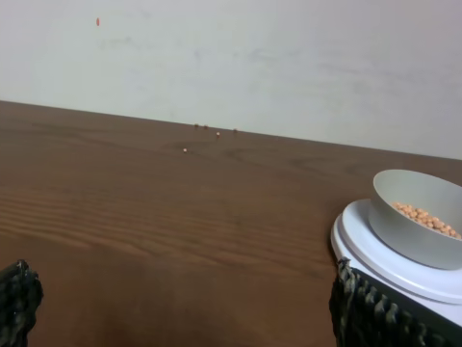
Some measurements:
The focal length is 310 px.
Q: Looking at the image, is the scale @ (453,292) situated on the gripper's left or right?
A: Right.
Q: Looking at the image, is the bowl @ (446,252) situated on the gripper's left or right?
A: Right.
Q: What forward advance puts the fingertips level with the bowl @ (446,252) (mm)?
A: 141 millimeters forward.
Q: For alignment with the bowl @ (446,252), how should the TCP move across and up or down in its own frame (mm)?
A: It's 225 millimeters right and 107 millimeters down.
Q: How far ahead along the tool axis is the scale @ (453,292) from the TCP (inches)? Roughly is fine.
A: It's 5 inches.
